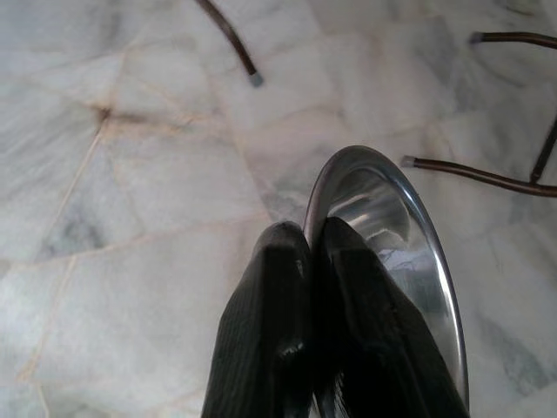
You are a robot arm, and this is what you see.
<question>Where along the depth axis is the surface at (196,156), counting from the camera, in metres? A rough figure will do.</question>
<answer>Estimated at 0.72 m.</answer>
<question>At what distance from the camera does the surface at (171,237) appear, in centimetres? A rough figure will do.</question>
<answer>That's 67 cm.</answer>
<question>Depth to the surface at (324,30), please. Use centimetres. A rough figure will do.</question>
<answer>Around 85 cm.</answer>
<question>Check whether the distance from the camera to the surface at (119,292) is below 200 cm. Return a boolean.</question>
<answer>true</answer>
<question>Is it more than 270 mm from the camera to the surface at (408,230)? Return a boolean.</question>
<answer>false</answer>
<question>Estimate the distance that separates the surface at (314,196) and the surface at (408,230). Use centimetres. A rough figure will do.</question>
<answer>Straight line: 10 cm.</answer>
